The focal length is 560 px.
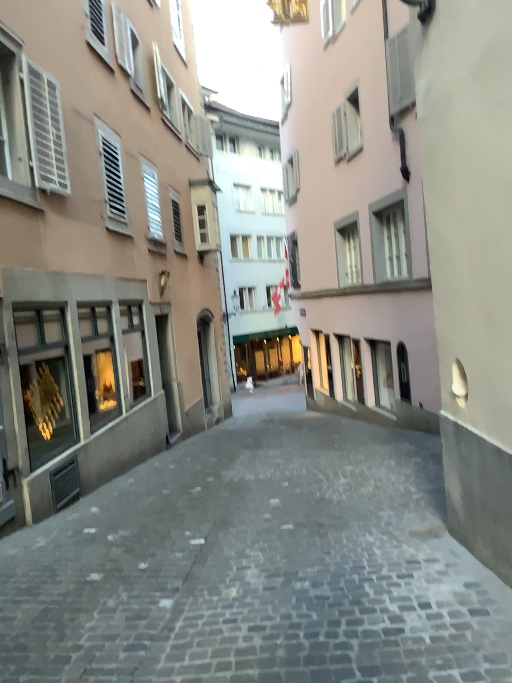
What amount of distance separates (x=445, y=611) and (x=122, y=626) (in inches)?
68.7

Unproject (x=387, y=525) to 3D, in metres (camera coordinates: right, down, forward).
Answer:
(1.05, 1.53, 4.49)

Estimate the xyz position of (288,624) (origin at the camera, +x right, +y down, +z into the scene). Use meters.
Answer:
(0.17, 1.52, 2.96)

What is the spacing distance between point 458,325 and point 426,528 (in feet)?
5.74

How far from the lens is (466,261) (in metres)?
3.28

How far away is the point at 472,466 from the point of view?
348 cm

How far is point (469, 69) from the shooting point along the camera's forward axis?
9.63ft

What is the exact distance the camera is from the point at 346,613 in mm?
3010

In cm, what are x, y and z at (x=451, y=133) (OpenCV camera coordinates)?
(113, -115, 324)

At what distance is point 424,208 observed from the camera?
3.93 metres

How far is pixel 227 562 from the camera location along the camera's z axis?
4043 millimetres

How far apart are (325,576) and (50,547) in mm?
2431

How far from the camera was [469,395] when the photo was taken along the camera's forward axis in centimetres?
358

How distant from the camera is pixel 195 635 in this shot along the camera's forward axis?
9.69ft

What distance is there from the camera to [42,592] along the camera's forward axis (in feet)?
12.1
